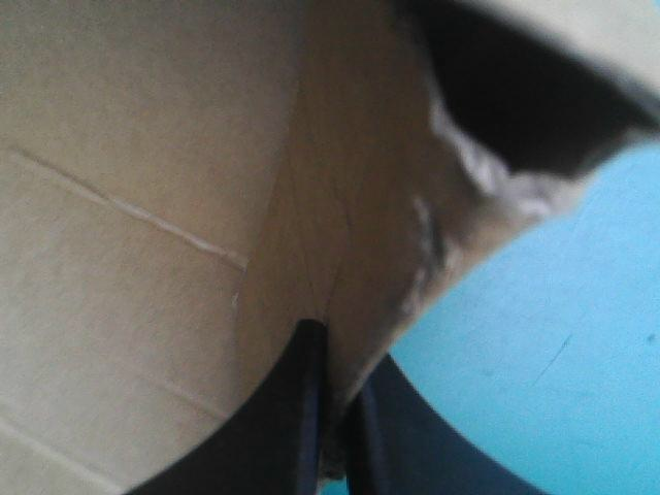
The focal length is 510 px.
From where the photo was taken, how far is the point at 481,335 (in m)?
0.226

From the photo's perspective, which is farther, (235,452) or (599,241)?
(599,241)

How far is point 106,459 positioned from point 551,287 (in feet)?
0.719

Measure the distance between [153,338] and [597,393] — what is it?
19.9 centimetres

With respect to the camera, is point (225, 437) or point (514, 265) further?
point (514, 265)

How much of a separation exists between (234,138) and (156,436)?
0.471 feet

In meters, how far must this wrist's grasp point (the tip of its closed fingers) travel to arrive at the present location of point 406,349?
0.115

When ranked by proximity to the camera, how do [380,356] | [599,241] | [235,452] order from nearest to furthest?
[235,452] → [380,356] → [599,241]

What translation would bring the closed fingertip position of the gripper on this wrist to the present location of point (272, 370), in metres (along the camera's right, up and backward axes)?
(-0.012, 0.005, 0.029)

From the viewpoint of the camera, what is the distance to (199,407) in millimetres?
237

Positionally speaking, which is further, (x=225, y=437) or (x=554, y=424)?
(x=554, y=424)

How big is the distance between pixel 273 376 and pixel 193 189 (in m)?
0.147

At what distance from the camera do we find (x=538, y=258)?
0.721 feet

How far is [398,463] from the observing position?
6.6 cm

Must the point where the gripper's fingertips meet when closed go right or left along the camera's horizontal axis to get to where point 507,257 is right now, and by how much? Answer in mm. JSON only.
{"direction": "right", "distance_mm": 76}

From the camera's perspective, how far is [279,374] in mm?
92

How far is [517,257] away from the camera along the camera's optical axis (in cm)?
22.0

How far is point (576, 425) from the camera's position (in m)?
0.227

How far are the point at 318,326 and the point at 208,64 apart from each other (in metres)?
0.145

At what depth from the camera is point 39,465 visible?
9.68 inches

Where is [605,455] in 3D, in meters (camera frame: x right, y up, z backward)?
(0.122, -0.103, -0.227)

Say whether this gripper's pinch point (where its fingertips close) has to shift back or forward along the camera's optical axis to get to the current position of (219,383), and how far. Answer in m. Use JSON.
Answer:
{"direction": "forward", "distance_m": 0.113}

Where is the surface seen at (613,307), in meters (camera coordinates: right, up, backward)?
(0.122, -0.036, -0.220)

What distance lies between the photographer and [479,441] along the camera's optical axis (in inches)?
9.09

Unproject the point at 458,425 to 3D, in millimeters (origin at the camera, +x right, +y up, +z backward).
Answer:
(58, -91, -231)

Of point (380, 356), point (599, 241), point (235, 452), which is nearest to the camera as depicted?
point (235, 452)
